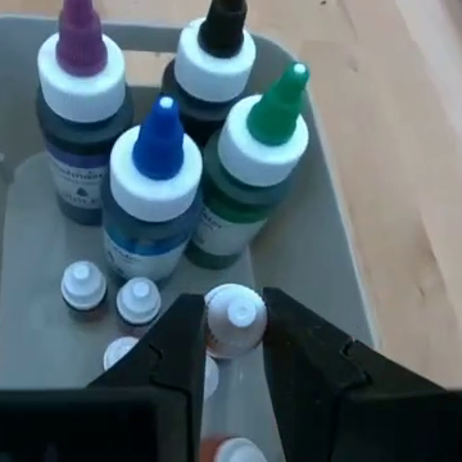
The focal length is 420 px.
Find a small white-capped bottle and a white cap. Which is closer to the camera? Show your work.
Small white-capped bottle: at (236, 308), depth ≈ 8.5 cm
White cap: at (85, 98), depth ≈ 12.7 cm
Depths: 8.5 < 12.7
Closer to the camera: small white-capped bottle
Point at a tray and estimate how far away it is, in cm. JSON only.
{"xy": [12, 344], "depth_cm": 18.3}
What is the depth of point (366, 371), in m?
0.064
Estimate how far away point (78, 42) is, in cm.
11.6
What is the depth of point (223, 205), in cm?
14.6
